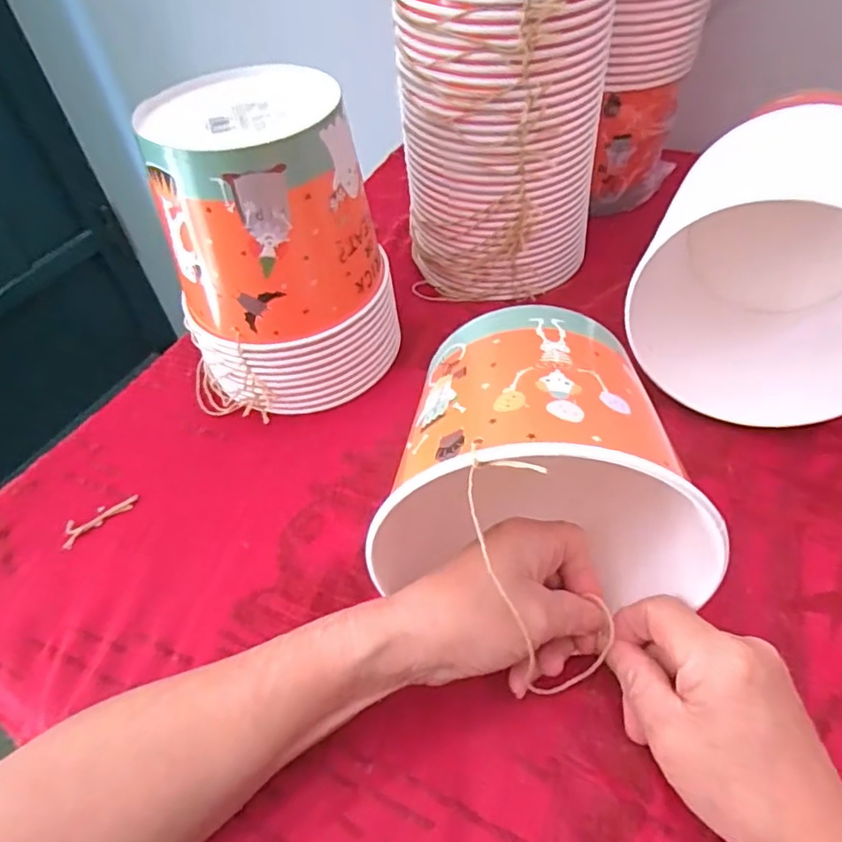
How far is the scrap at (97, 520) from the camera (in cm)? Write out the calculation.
Edge pixels: (62, 545), (138, 495)
Real size ≈ 6.4 cm
Apparent size = √((138 − 62)² + (545 − 495)²) = 91 px
Focal length ≈ 580 px
Distance = focal length × real size ÷ apparent size = 580 × 6.4 ÷ 91 = 40.8 cm
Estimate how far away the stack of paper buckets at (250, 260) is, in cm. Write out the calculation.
Edge pixels: (231, 69), (321, 411)
Real size ≈ 26.5 cm
Apparent size = √((321 − 231)² + (411 − 69)²) = 354 px
Distance = focal length × real size ÷ apparent size = 580 × 26.5 ÷ 354 = 43.4 cm
